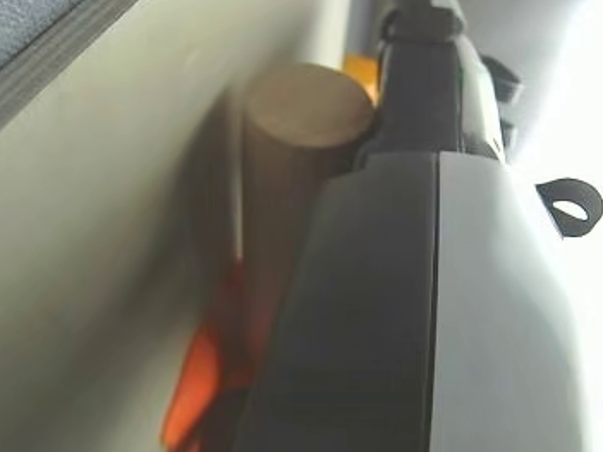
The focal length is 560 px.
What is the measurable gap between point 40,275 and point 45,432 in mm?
29

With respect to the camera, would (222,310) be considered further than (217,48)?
Yes

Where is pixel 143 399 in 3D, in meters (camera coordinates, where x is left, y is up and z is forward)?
(0.034, -0.037, 0.122)

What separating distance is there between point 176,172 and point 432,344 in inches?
2.37

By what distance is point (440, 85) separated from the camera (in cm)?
9.3

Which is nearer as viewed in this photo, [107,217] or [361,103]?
[107,217]

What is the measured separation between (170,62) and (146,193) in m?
0.022

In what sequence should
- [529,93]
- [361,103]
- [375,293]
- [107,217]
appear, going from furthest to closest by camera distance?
[529,93] > [361,103] > [107,217] > [375,293]

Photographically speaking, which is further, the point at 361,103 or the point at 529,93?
the point at 529,93

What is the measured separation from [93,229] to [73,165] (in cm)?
1.2

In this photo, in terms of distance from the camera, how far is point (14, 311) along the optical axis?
71 mm

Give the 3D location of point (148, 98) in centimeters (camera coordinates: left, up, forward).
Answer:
(2.3, 1.9, 8.4)

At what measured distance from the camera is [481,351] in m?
0.058

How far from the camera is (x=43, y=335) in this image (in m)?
0.078

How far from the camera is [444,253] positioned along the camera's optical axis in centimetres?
6.5

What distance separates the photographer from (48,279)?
7.5 centimetres

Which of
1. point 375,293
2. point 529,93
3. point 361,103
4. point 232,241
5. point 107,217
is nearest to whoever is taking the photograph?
point 375,293

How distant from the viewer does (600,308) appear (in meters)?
0.433

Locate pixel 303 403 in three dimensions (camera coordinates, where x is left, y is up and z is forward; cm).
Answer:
(0.0, -1.8, 5.8)

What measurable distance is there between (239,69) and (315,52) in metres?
0.056

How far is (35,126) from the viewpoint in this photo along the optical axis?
0.063 meters

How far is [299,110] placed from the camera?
0.341 ft

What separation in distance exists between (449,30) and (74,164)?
7.4 cm
